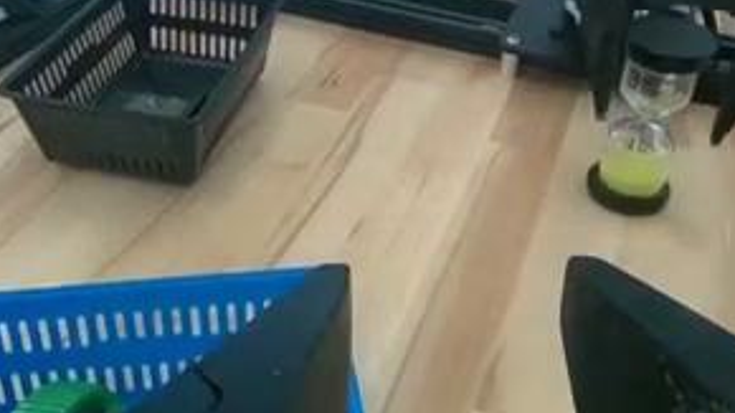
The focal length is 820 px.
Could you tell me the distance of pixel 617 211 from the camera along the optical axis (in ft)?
1.473

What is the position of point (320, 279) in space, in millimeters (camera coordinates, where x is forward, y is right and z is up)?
(99, -6, -9)

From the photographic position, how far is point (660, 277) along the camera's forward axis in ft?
1.344

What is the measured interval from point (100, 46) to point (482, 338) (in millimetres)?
304

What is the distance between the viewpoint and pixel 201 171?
46.3 centimetres

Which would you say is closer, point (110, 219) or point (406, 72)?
point (110, 219)

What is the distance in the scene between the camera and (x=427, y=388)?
1.157 feet

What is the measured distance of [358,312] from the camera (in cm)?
38.5

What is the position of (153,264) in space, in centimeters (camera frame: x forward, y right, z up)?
(40.4, -10.4, -2.8)

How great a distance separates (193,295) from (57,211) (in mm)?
152

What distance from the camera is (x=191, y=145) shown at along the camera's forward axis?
1.411 ft

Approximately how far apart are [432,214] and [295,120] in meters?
0.116

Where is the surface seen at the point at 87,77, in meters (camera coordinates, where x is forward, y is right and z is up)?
(0.502, -0.171, 0.079)

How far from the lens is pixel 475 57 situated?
57.7 cm

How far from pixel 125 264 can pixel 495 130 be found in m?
0.234

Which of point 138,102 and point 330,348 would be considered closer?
point 330,348

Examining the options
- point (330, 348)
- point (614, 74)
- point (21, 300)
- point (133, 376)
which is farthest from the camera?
point (614, 74)

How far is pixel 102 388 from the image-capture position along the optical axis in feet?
1.043

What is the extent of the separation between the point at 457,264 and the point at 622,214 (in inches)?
4.09

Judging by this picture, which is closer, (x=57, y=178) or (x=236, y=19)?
(x=57, y=178)

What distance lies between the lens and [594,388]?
9.4 centimetres

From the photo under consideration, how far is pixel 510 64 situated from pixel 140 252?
0.281m

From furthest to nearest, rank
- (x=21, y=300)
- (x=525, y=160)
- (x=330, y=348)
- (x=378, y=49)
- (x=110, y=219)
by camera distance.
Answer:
(x=378, y=49), (x=525, y=160), (x=110, y=219), (x=21, y=300), (x=330, y=348)
